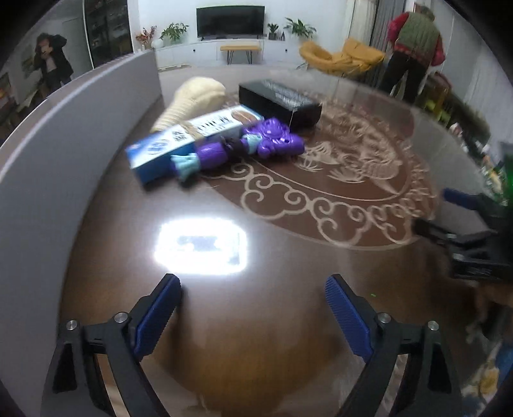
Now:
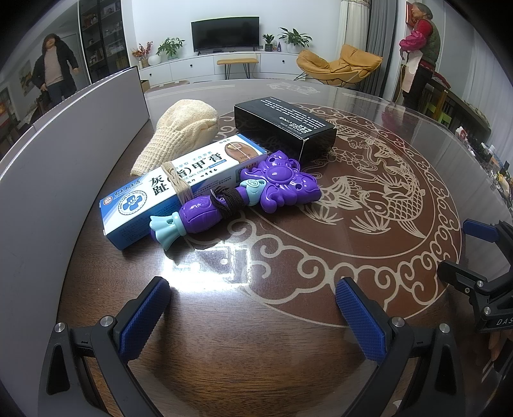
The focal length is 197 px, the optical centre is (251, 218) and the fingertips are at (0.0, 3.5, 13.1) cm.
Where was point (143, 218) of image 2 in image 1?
[166, 157]
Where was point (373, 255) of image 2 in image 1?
[347, 196]
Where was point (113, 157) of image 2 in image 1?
[131, 122]
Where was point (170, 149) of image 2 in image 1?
[186, 112]
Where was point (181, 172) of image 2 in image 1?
[197, 128]
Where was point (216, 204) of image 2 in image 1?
[225, 147]
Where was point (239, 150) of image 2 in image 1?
[242, 115]
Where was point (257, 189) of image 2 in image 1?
[256, 141]
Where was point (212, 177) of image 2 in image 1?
[221, 132]
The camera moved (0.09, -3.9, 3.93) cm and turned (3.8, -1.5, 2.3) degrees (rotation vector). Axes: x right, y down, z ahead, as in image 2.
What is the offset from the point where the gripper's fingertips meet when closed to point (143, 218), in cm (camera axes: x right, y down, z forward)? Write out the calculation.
Match in image 1: (166, 157)
Lens distortion: too large to triangulate
Depth by eye ≈ 12.7 cm
Right of the camera ≈ -7.8 cm
Down from the camera ≈ 0.0 cm
From the fingertips = (right, down, depth) - fingertips = (-7.8, 0.0, 12.7) - (0.0, 3.5, 13.1) = (-7.8, -3.5, -0.4) cm
Between the fingers? no
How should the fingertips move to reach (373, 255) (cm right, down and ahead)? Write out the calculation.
Match in image 1: (347, 196)
Lens distortion: too large to triangulate
Depth by eye ≈ 12.5 cm
Right of the camera ≈ 9.2 cm
Down from the camera ≈ 2.7 cm
From the fingertips = (right, down, depth) - fingertips = (9.2, 2.7, 12.5) - (0.0, 3.5, 13.1) = (9.2, -0.8, -0.6) cm
Between the fingers? no
